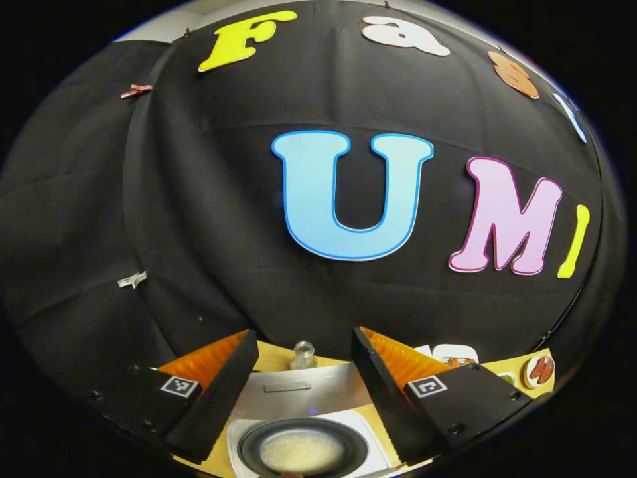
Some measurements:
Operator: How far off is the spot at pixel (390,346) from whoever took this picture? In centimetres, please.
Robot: 11.8 cm
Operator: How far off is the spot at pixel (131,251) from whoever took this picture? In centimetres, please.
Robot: 47.0 cm
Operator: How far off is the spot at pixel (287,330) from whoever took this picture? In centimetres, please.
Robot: 52.4 cm
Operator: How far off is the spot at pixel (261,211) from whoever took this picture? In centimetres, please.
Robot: 44.8 cm
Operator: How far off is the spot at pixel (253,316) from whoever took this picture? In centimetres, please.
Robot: 52.5 cm
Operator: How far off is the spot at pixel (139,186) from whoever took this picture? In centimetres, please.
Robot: 43.9 cm
